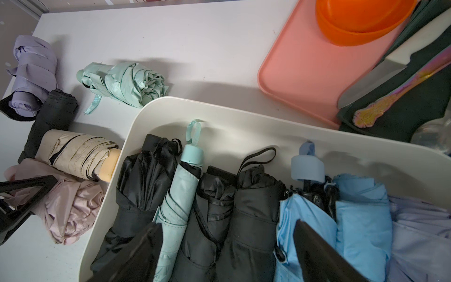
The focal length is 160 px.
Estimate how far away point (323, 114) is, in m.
0.241
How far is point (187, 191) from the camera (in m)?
0.196
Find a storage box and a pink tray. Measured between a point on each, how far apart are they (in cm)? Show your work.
Storage box: at (412, 169), depth ≈ 17.7 cm
Pink tray: at (309, 69), depth ≈ 26.1 cm
Gap across the image ≈ 15.7 cm
Depth gap = 26.1 - 17.7 = 8.4 cm
Straight-line distance = sqrt(gap across the image^2 + depth gap^2) = sqrt(15.7^2 + 8.4^2) = 17.8 cm
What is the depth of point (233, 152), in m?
0.253
